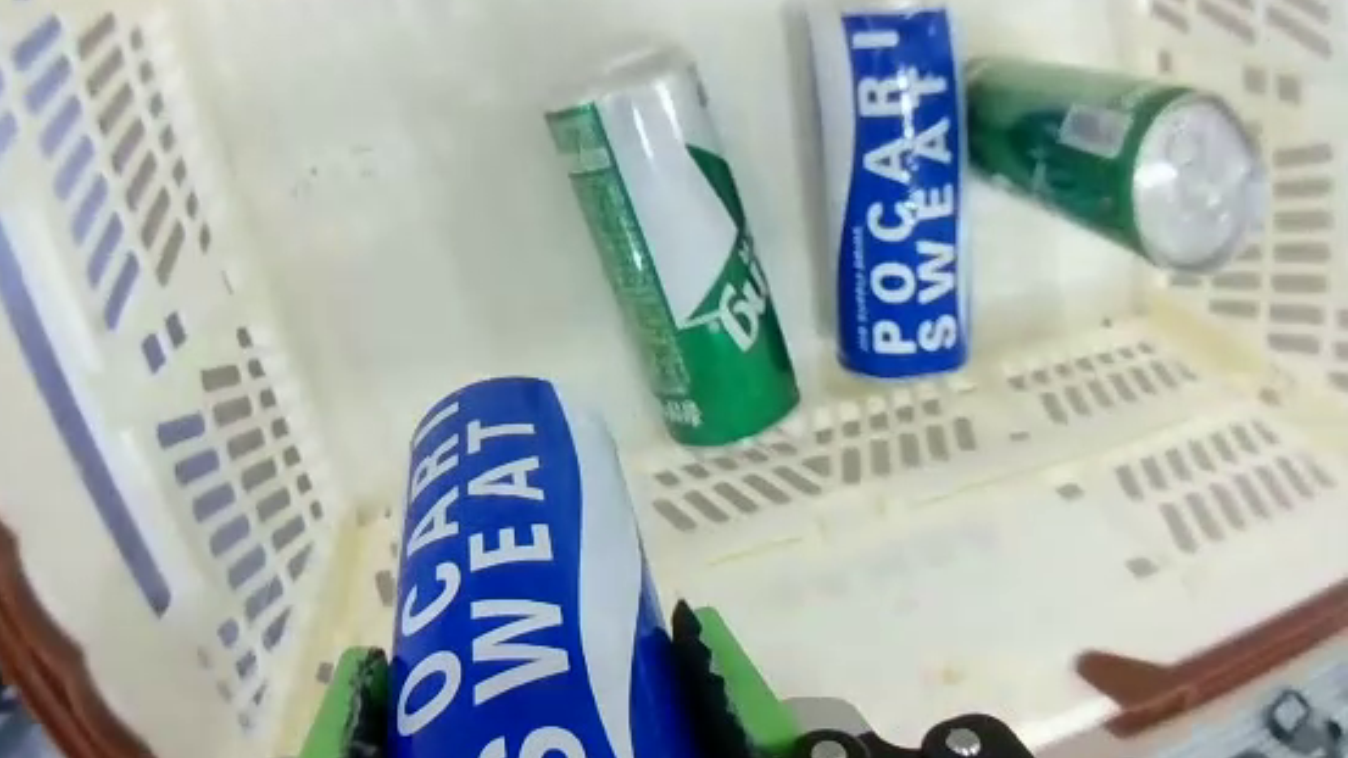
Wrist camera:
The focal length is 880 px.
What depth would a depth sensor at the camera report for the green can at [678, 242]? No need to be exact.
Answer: 27 cm
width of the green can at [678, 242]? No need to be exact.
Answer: 5 cm
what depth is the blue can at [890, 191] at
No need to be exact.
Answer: 27 cm
